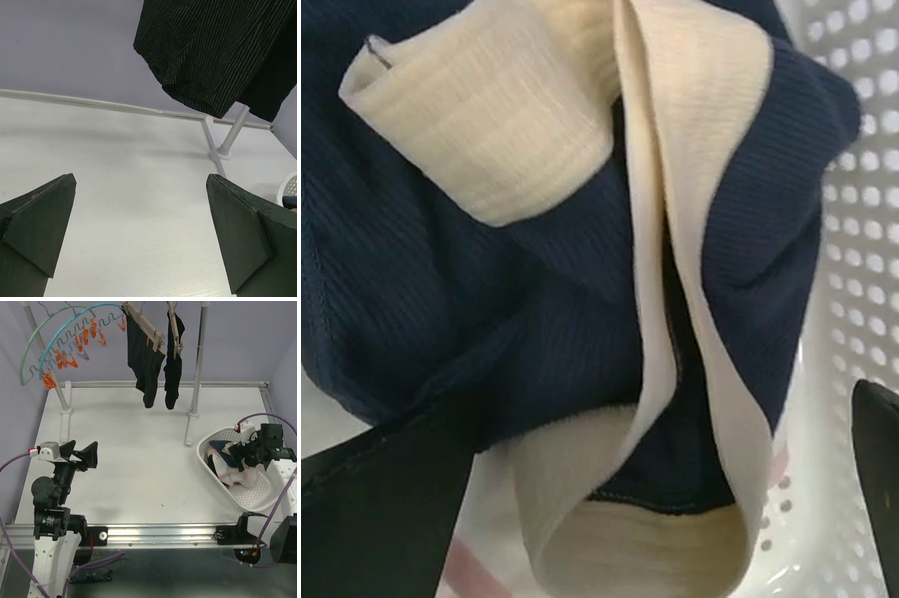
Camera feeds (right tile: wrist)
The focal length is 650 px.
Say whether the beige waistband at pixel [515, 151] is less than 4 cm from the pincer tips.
no

